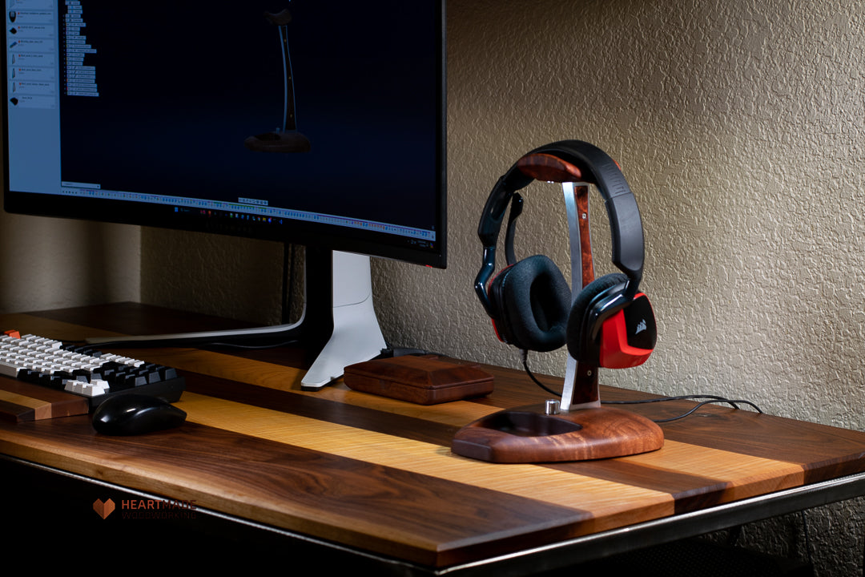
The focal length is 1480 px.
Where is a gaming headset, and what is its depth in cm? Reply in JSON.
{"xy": [546, 289], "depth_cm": 144.1}
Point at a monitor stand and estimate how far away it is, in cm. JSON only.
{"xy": [316, 328], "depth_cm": 186.8}
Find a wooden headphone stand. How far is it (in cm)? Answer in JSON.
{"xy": [581, 381], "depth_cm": 140.8}
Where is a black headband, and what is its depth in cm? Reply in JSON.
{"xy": [593, 175], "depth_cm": 135.1}
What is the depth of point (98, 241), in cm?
225.9
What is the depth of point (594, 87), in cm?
168.6
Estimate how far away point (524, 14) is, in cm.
174.8
